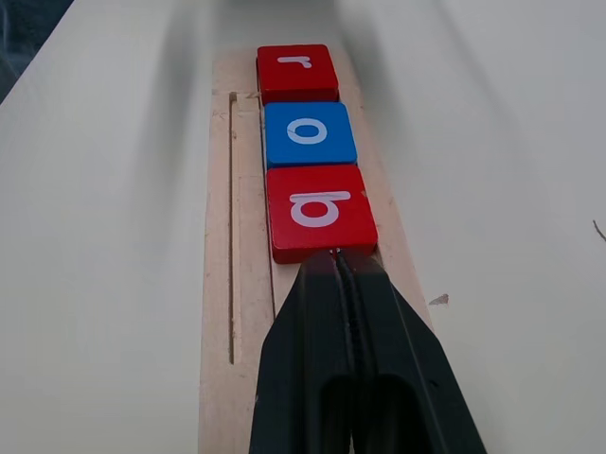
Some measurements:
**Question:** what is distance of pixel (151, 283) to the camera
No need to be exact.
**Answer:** Approximately 123 mm.

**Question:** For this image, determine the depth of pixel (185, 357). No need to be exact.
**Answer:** Approximately 109 mm.

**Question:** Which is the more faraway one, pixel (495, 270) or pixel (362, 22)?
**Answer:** My answer is pixel (362, 22).

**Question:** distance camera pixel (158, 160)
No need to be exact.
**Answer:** Roughly 155 mm.

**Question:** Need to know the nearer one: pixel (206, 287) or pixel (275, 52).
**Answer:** Going with pixel (206, 287).

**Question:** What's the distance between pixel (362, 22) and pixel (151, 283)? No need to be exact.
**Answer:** It's about 177 mm.

